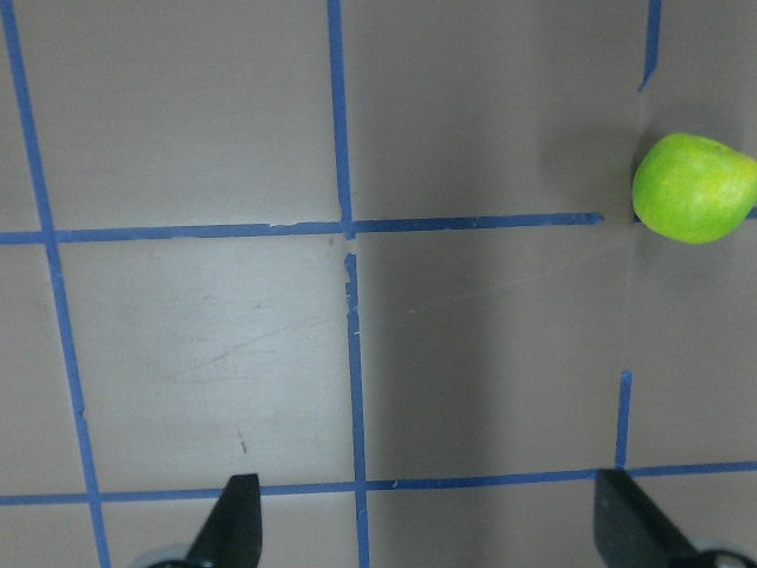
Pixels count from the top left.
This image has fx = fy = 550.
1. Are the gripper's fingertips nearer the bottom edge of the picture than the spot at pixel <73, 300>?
Yes.
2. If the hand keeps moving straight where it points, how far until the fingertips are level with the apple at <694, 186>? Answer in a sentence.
Along the tool axis, the apple at <694, 186> sits beyond the tool tip by 23.3 cm.
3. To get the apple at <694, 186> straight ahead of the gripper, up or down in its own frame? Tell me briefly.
Go up.
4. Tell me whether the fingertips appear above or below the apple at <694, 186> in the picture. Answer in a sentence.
The fingertips appear below the apple at <694, 186> in the picture.
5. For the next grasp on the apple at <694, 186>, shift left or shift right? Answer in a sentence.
The lateral correction needed for the apple at <694, 186> is to the right.
